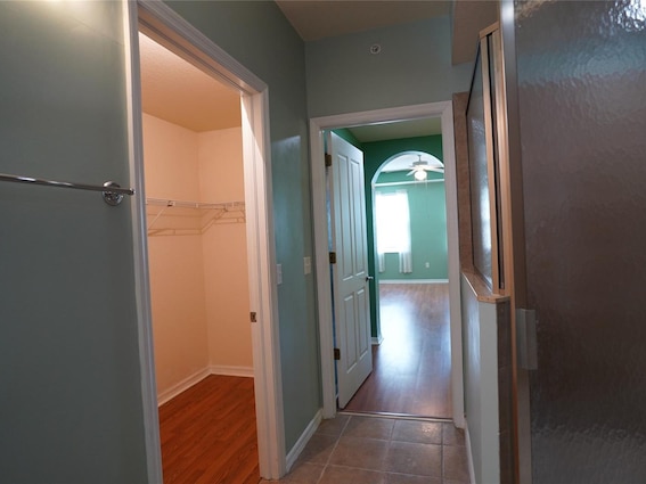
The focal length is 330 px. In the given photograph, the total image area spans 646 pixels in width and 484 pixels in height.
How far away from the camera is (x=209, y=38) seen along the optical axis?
4.75 feet

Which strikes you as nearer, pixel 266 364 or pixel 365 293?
pixel 266 364

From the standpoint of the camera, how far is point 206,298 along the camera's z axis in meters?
3.55

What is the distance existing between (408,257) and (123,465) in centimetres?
824

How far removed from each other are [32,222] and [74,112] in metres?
0.31

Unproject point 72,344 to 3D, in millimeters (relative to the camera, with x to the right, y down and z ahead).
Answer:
(-625, 257, 869)

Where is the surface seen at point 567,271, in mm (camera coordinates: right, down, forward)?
(717, 87, 936)

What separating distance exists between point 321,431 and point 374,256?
2.28m

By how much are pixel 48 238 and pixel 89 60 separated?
19.6 inches

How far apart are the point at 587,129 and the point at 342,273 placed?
196cm

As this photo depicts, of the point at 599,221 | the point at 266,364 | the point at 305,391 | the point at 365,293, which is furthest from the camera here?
the point at 365,293

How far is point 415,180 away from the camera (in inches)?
329

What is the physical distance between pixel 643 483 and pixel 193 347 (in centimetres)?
332

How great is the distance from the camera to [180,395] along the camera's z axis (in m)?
3.10

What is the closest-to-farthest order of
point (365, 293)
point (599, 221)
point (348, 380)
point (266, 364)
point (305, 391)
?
point (599, 221), point (266, 364), point (305, 391), point (348, 380), point (365, 293)

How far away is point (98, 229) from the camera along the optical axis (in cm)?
94

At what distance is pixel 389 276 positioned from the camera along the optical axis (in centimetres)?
899

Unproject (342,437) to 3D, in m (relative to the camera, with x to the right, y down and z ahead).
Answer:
(0.14, 1.32, 2.23)

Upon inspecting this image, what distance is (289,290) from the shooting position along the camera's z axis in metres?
2.09

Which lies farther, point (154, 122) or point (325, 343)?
point (154, 122)

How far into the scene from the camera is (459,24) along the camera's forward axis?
5.74 feet

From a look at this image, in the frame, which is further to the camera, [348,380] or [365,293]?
[365,293]

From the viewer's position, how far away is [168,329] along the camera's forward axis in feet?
10.1
